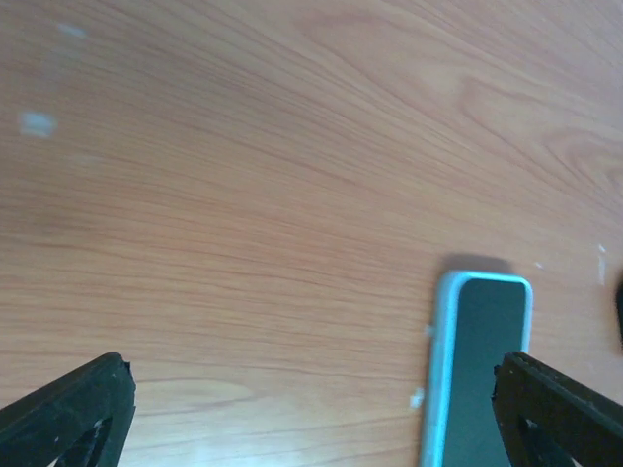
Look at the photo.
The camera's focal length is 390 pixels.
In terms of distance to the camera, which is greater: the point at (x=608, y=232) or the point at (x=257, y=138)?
The point at (x=608, y=232).
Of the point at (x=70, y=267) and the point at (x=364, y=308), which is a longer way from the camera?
The point at (x=364, y=308).
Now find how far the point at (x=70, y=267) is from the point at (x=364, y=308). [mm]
Approx. 132 mm.
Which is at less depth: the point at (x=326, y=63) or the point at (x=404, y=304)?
The point at (x=326, y=63).
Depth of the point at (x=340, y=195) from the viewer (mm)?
Approx. 188 mm.
